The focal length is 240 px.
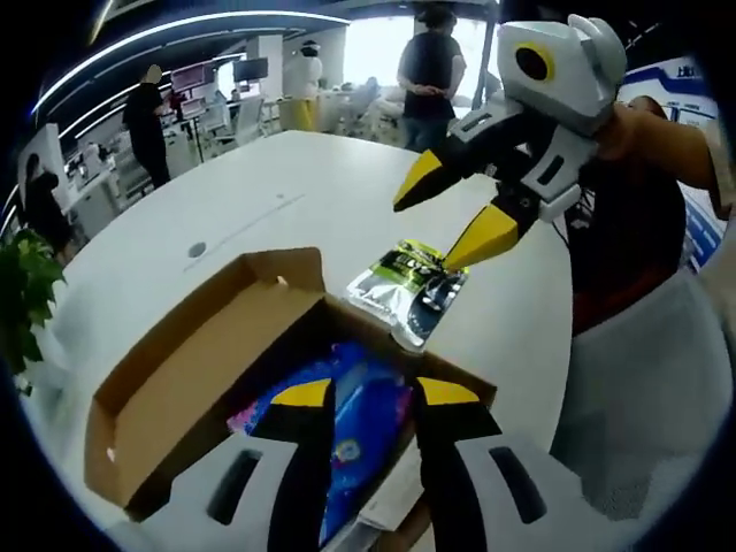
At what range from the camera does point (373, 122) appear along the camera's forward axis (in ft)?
11.029

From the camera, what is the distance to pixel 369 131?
11.448ft

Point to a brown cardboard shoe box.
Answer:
(173, 368)

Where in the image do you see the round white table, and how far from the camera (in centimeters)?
(288, 184), 52.4 centimeters

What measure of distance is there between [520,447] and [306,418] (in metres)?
0.070

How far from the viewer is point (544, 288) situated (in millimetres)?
333

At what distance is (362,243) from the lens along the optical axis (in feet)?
1.253

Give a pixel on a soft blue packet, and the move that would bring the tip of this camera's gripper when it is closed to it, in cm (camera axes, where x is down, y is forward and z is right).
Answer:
[362, 431], offset (5.3, 1.1, -0.7)

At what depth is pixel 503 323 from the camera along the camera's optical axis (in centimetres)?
28.5

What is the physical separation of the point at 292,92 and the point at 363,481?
382.7 centimetres

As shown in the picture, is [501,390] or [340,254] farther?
[340,254]

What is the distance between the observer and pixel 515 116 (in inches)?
4.74

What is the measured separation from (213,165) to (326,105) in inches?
141.39

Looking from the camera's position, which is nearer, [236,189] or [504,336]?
[504,336]

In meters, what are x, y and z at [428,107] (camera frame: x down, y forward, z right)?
(-0.991, 1.175, 0.307)

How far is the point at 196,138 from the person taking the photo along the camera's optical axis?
2.288 m

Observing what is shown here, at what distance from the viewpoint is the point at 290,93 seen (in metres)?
2.604

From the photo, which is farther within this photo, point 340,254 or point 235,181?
point 235,181

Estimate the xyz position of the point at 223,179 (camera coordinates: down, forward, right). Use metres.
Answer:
(-0.272, 0.563, -0.442)

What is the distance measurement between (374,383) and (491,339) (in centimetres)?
17.6
